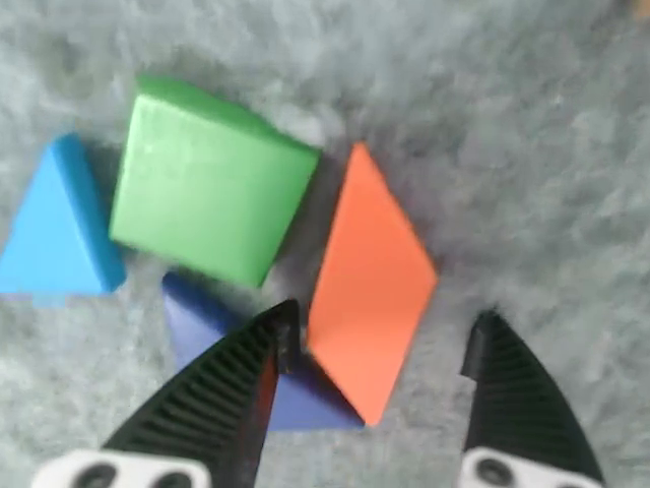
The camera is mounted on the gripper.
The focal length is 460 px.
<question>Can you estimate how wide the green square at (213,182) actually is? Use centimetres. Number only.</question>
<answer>3.4</answer>
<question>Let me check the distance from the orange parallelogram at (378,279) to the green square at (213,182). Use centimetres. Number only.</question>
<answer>3.9</answer>
